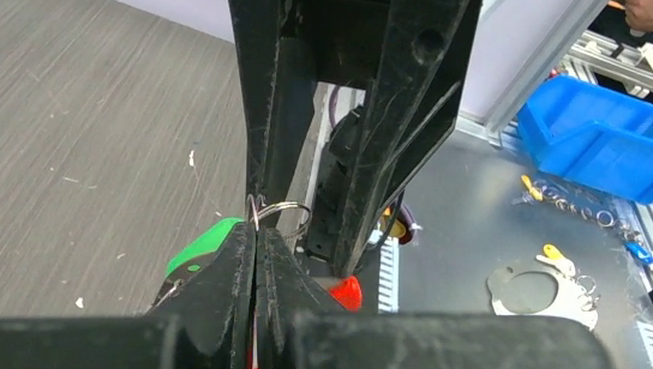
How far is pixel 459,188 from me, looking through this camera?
Somewhere near 31.1 in.
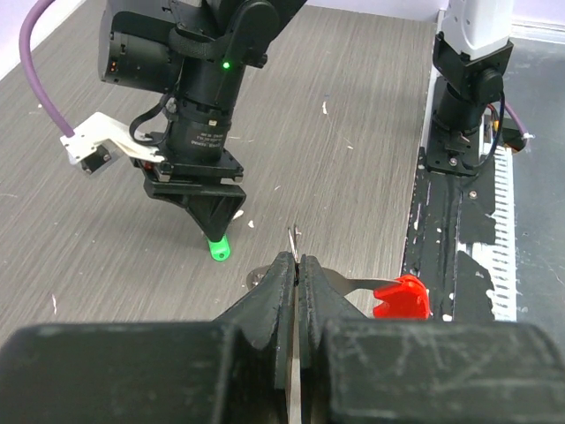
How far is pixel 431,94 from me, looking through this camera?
Somewhere near 23.7 in.
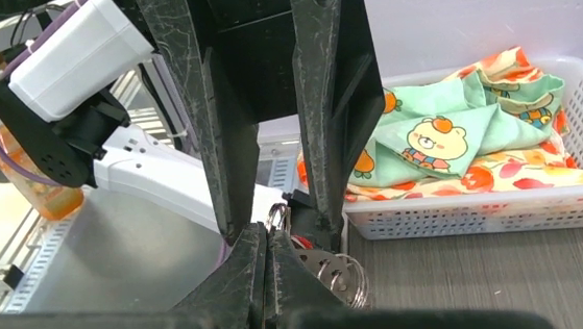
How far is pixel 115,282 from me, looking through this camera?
Somewhere near 24.7 in.
